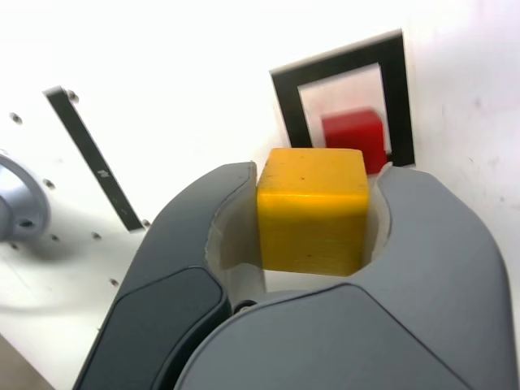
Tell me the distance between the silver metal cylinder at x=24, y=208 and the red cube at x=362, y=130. 32.5cm
